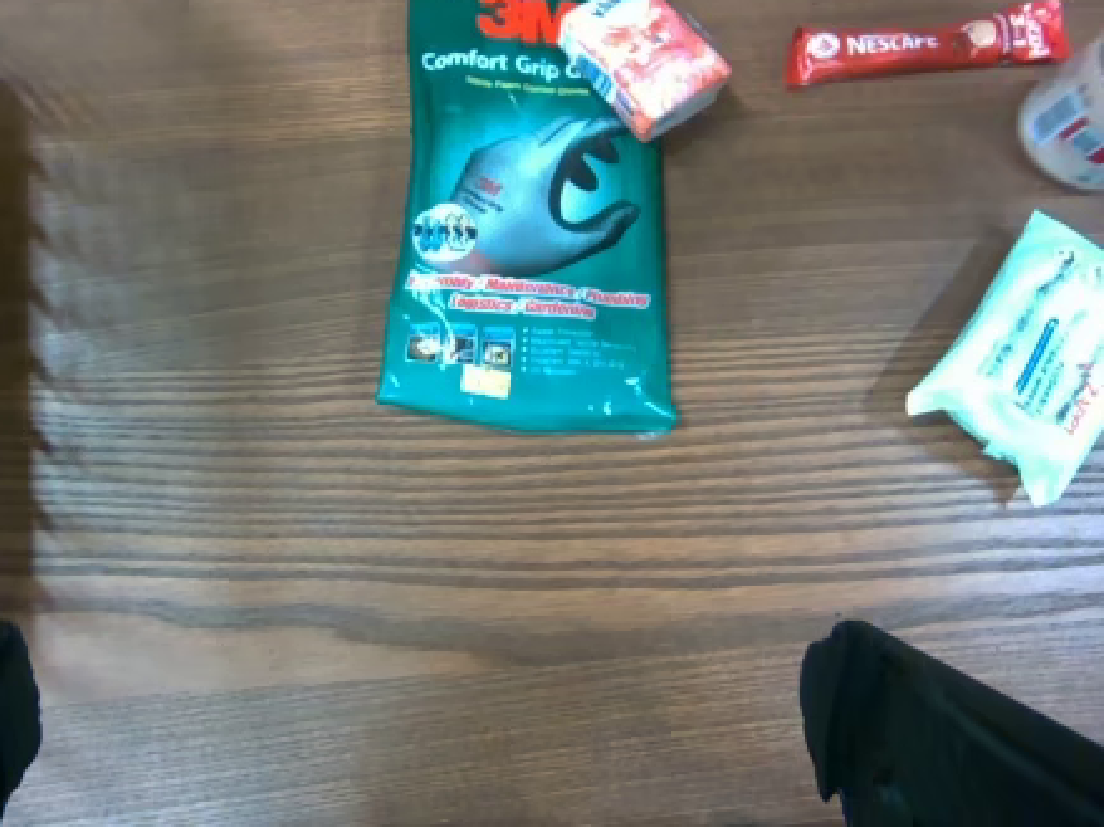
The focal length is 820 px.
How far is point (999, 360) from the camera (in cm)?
36.8
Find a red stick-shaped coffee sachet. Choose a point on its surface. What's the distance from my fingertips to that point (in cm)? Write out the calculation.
Where the fingertips would meet: pixel (425, 665), depth ≈ 9.5 cm
Red stick-shaped coffee sachet: pixel (1014, 36), depth ≈ 43.2 cm
Forward = object depth - fingertip depth = 43.2 - 9.5 = 33.7 cm
Right of the fingertips ≈ 31.2 cm
Down from the fingertips ≈ -21.6 cm
Total distance = √(forward² + right² + down²) = √(33.7² + 31.2² + (-21.6)²) = 50.8 cm
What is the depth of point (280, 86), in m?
0.440
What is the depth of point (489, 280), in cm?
38.5
